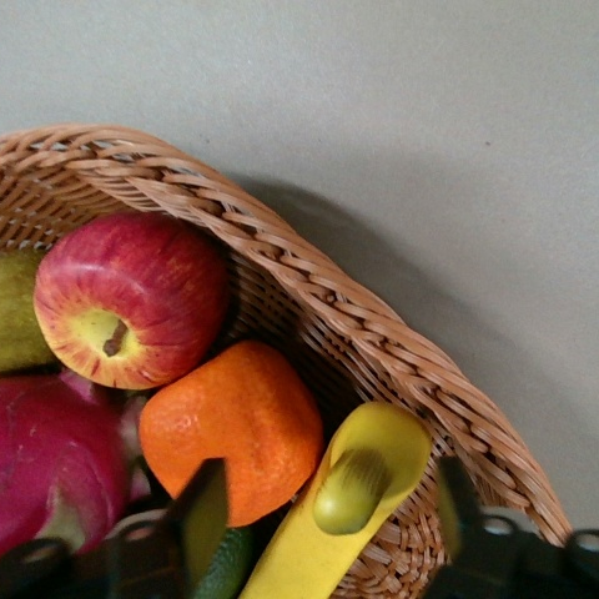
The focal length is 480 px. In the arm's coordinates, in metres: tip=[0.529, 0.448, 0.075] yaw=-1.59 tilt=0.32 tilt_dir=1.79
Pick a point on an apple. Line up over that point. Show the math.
Apple: pixel (131, 293)
Where the gripper would land: (379, 408)
Error right in the image: about -0.079 m
Error up in the image: about 0.060 m
Image right, in the arm's axes = (cos(yaw), sin(yaw)) = (cos(-1.59), sin(-1.59)) = (-0.019, -1.000)
Image up, in the arm's axes = (-sin(yaw), cos(yaw)) = (1.000, -0.019)
Move = error right * image right + error up * image up = -0.079 * (-0.019, -1.000) + 0.060 * (1.000, -0.019) = (0.062, 0.078) m
Target = tip + move = (0.529, 0.448) + (0.062, 0.078) = (0.591, 0.526) m
Distance to move = sqrt(0.062^2 + 0.078^2) = 0.100 m
Lined up before moving (within 0.02 m)? 0.100 >= 0.02, so no
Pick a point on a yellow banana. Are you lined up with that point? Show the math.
Yellow banana: pixel (373, 464)
Where the gripper would land: (379, 408)
Error right in the image: about 0.019 m
Error up in the image: about 0.015 m, after correcting for the viewing angle (in raw pixels, the point is below the landing spot)
Image right, in the arm's axes = (cos(yaw), sin(yaw)) = (cos(-1.59), sin(-1.59)) = (-0.019, -1.000)
Image up, in the arm's axes = (-sin(yaw), cos(yaw)) = (1.000, -0.019)
Move = error right * image right + error up * image up = 0.019 * (-0.019, -1.000) + 0.015 * (1.000, -0.019) = (0.015, -0.019) m
Target = tip + move = (0.529, 0.448) + (0.015, -0.019) = (0.544, 0.429) m
Distance to move = sqrt(0.015^2 + (-0.019)^2) = 0.024 m
Lined up (within 0.02 m)? 0.024 >= 0.02, so no
